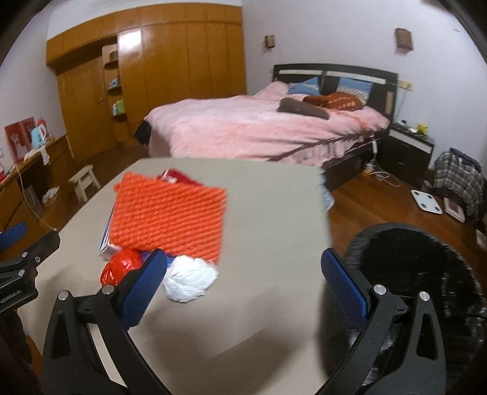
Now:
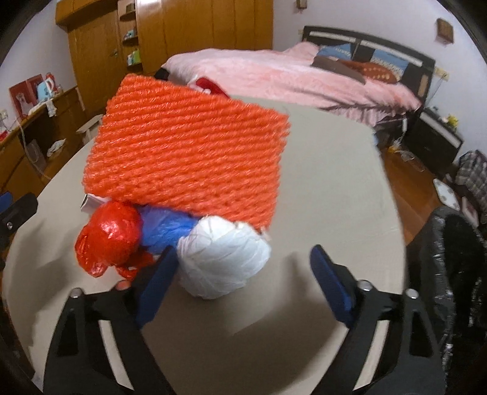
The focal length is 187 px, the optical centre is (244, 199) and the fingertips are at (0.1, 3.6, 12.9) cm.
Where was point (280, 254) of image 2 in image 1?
[225, 275]
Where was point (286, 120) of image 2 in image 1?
[224, 193]
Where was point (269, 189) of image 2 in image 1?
[216, 238]
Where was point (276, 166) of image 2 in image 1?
[220, 224]
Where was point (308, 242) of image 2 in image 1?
[246, 267]
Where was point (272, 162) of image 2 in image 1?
[217, 221]
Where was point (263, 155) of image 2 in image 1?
[210, 217]
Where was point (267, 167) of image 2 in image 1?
[213, 225]
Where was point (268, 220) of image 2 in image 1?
[216, 256]
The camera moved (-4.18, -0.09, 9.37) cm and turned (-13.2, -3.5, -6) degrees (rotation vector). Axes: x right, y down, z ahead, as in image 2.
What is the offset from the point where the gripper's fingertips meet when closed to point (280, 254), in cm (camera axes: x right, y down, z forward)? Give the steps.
Match in image 1: (225, 275)
Lens distortion: small
With the camera's turn undone = (225, 275) rotated by (13.2, 3.5, 6) degrees = (232, 227)
Parallax in x = 232 - 280 = -48 px
Pixels from centre = 232 - 244 = -12 px
Depth = (focal length * move right - pixels from centre * move ahead) / parallax = (187 * (-4.18) - (-12) * 9.37) / (-48) = (-781.66 - (-112.44)) / (-48) = -669.22 / (-48) = 13.9 cm
Right of the camera ≈ 2.8 cm
Down from the camera ≈ 4.3 cm
Offset = (right, down, depth) - fingertips = (2.8, 4.3, 13.9) - (0.1, 3.6, 12.9) = (2.7, 0.7, 1.0) cm
Is that point where the fingertips would close? maybe
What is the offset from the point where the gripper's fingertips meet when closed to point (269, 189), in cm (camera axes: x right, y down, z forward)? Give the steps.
Match in image 1: (216, 238)
Lens distortion: small
With the camera's turn undone = (216, 238) rotated by (13.2, 3.5, 6) degrees = (226, 192)
Parallax in x = 226 - 269 = -43 px
Pixels from centre = 226 - 244 = -18 px
Depth = (focal length * move right - pixels from centre * move ahead) / parallax = (187 * (-4.18) - (-18) * 9.37) / (-43) = (-781.66 - (-168.66)) / (-43) = -613 / (-43) = 14.3 cm
Right of the camera = (x - centre x) * depth / focal length = (269 - 244) * 14.3 / 187 = 1.9 cm
Down from the camera = (y - centre y) * depth / focal length = (189 - 199) * 14.3 / 187 = -0.8 cm
Offset = (right, down, depth) - fingertips = (1.9, -0.8, 14.3) - (0.1, 3.6, 12.9) = (1.8, -4.4, 1.4) cm
Is that point where the fingertips would close? no
